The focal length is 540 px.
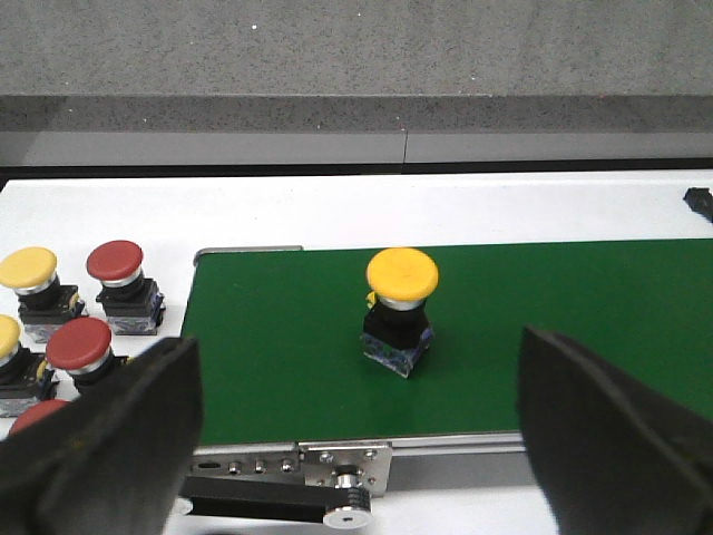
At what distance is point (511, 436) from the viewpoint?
30.4cm

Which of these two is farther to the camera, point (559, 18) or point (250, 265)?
point (559, 18)

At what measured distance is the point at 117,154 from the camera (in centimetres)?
56.5

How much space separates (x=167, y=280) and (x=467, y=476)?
288 mm

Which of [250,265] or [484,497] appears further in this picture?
[250,265]

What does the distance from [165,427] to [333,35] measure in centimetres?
57.9

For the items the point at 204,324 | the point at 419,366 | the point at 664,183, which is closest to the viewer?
the point at 419,366

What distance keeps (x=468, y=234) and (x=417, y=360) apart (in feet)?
0.698

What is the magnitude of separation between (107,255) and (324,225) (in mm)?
202

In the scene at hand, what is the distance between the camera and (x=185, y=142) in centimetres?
55.4

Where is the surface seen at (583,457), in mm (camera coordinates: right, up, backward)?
(36, -34, -88)

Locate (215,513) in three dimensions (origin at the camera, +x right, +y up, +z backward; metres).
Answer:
(-0.077, -0.146, -0.298)

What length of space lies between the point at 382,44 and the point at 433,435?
0.435m

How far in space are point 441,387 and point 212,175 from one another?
0.370 m

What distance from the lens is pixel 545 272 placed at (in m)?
0.392

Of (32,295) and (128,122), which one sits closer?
(32,295)

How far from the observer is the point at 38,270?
1.236ft

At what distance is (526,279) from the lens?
1.270 ft

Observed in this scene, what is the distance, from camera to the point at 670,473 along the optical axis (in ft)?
0.224

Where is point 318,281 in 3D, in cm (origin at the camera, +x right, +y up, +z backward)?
(-2.8, -2.7, -38.3)

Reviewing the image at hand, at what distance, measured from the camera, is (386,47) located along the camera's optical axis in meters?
0.588

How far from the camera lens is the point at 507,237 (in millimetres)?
516

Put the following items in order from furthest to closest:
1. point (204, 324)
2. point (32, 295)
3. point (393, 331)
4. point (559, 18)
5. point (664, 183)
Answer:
point (559, 18)
point (664, 183)
point (32, 295)
point (204, 324)
point (393, 331)
